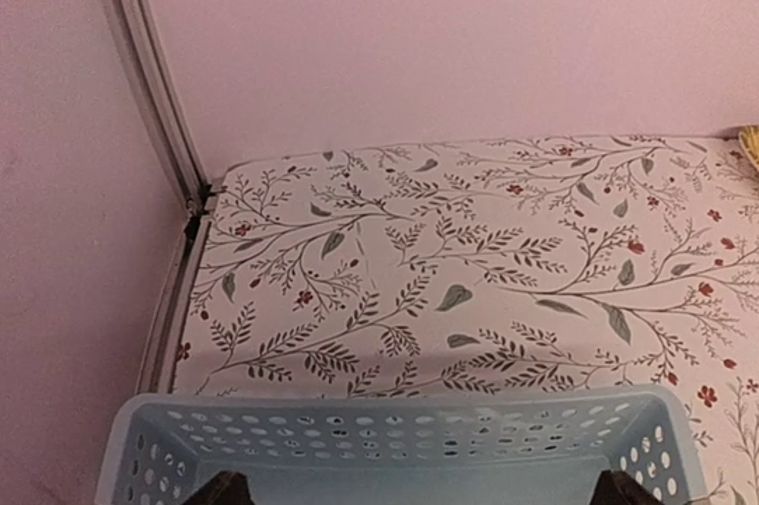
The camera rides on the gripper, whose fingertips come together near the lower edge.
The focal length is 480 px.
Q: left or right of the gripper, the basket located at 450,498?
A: Going by the photo, right.
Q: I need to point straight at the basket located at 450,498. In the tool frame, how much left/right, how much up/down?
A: Move 0.017 metres right and 0.155 metres down.
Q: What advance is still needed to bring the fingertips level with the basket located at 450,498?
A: Estimated 0.113 metres.
